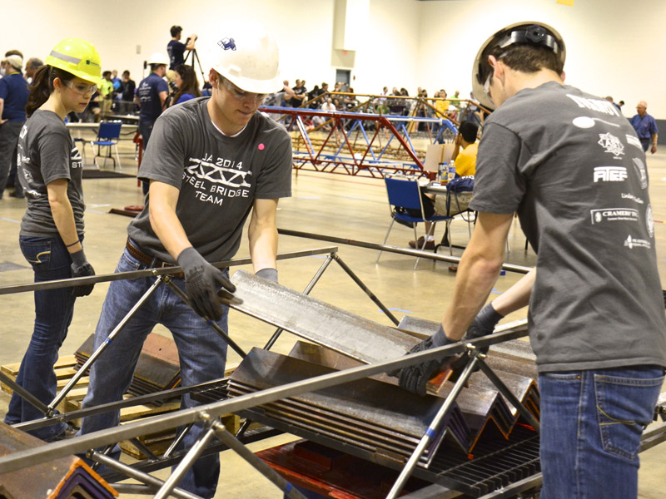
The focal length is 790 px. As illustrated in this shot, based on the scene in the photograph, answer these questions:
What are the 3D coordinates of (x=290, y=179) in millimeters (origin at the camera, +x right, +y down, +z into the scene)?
(-167, -273, 3055)

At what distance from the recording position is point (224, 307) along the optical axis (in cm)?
298

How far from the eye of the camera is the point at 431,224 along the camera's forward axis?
8783mm

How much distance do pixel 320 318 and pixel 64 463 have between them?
94cm

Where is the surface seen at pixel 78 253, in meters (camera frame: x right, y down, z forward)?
(-1.16, 0.02, 3.57)

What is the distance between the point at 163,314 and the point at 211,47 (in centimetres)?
98

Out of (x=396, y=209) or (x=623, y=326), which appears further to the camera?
(x=396, y=209)

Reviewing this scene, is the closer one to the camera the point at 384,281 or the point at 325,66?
the point at 384,281

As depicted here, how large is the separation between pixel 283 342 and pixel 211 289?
10.4 feet

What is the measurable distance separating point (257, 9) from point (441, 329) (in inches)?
1250

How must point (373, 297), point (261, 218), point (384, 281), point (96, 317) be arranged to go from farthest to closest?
point (384, 281)
point (96, 317)
point (373, 297)
point (261, 218)

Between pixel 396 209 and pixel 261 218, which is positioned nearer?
pixel 261 218

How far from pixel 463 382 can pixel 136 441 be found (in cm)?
142

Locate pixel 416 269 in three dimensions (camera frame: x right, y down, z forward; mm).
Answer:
(874, 204, 8233)

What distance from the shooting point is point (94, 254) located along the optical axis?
7.47m

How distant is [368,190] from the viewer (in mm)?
15207

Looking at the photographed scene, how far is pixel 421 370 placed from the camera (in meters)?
2.20

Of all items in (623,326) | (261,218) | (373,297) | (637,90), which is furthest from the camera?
(637,90)

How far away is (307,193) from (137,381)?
997 cm

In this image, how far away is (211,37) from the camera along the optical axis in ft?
101

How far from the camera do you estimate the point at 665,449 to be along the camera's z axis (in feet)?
14.1

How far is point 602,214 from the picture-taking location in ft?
6.11

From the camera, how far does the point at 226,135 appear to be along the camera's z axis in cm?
277
